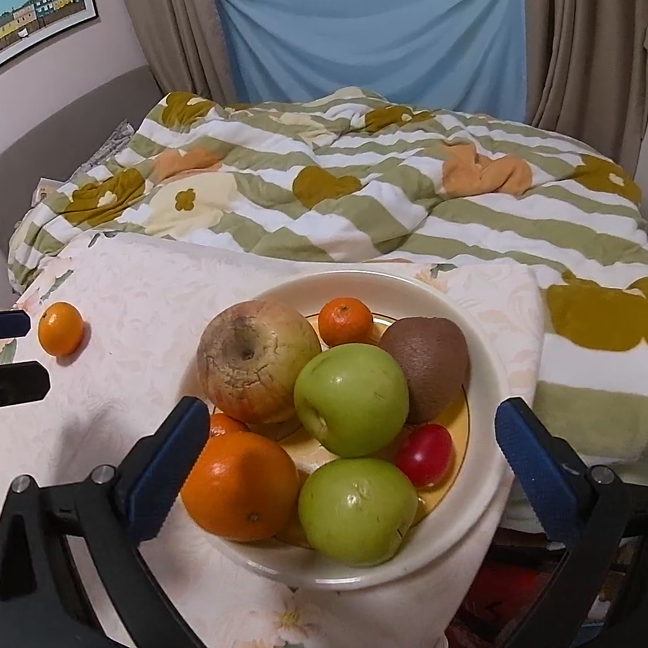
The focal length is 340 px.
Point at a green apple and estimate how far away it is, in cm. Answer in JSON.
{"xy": [350, 392], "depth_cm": 13.9}
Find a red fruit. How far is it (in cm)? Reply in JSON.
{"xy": [425, 455], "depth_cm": 15.5}
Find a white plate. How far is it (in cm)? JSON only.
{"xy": [397, 297], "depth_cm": 23.0}
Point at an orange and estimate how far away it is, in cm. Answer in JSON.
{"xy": [242, 485], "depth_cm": 12.5}
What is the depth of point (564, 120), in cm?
89.5
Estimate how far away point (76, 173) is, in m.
1.006
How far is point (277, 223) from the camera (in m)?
0.679
